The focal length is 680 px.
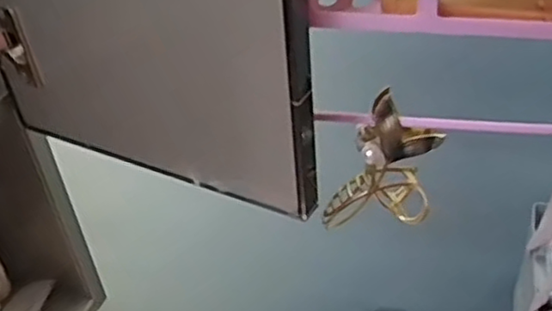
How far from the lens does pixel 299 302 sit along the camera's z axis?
698 mm

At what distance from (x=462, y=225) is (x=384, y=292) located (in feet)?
0.388

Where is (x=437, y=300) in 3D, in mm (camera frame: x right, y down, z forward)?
(156, 140, 644)

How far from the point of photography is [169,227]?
2.290 feet

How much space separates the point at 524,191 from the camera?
53.4 cm

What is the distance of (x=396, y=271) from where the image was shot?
0.649 m

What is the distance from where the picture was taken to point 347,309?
68.6cm

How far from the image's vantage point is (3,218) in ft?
2.122

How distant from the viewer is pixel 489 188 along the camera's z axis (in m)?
0.548

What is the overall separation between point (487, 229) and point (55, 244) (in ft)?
1.290

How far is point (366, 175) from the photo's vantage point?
1.499 ft

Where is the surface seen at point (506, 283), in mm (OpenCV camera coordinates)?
(210, 116, 601)

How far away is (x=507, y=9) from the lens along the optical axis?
0.352 meters

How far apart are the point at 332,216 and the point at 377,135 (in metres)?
0.073

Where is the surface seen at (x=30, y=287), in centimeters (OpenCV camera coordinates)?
(-23.8, 13.0, 68.0)

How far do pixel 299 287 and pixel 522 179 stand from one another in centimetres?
26.5

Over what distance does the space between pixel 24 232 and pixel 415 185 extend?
383mm
